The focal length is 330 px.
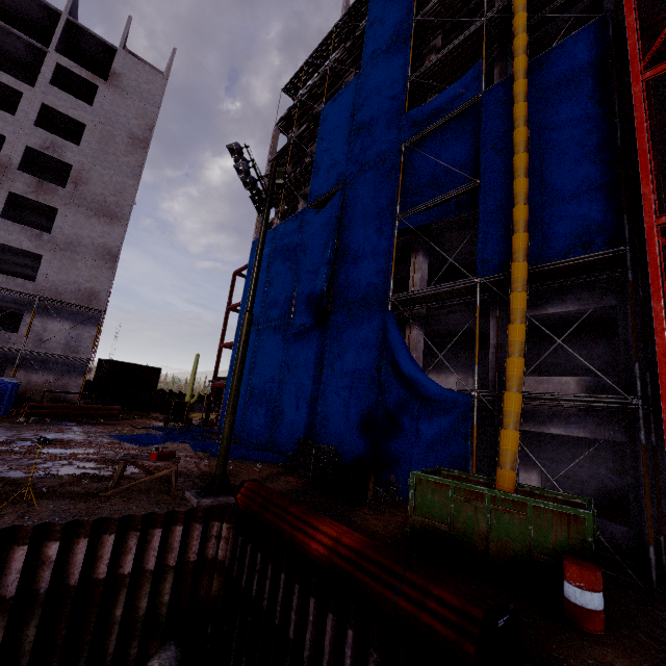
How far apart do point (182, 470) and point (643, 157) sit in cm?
1682

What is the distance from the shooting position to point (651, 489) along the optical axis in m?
8.55

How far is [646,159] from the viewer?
785 cm

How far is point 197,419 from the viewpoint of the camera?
35.6 m

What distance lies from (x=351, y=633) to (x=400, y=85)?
72.1 feet

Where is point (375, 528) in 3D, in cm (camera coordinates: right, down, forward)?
(112, 520, 887)

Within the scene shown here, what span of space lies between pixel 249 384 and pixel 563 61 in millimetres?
21980

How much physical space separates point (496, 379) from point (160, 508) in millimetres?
11231

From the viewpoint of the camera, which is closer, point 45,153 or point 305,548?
point 305,548

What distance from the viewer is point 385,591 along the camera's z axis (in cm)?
511

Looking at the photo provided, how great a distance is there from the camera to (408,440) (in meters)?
12.2

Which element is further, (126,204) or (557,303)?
(126,204)

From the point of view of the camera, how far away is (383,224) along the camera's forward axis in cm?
1616

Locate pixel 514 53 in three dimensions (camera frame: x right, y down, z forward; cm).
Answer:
(659, -1014, 1209)

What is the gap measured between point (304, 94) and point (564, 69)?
2229 cm

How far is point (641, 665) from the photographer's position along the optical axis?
15.5 feet

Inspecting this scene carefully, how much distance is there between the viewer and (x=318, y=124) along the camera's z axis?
25.7 meters

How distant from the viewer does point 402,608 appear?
4.87m

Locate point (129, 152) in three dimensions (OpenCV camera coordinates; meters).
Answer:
(-18.39, -16.32, 30.09)

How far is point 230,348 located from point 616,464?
31095 millimetres

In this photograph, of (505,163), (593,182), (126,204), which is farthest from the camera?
(126,204)

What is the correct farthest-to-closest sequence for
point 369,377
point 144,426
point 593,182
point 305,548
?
point 144,426 > point 369,377 > point 593,182 > point 305,548

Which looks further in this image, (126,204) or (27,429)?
(126,204)
